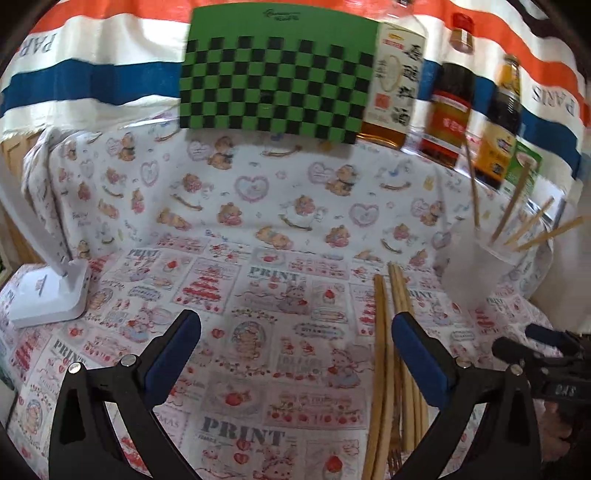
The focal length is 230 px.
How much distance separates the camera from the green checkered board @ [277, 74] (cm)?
15.2 centimetres.
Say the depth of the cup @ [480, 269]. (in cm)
20.3 centimetres.
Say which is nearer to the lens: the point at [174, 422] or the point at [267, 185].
The point at [174, 422].
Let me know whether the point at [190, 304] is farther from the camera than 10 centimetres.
Yep.
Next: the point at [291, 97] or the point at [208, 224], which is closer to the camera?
The point at [291, 97].
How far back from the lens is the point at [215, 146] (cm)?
20.9 centimetres.
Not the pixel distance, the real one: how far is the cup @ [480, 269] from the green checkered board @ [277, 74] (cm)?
29.8 centimetres.
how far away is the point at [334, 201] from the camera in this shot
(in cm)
24.9 centimetres.
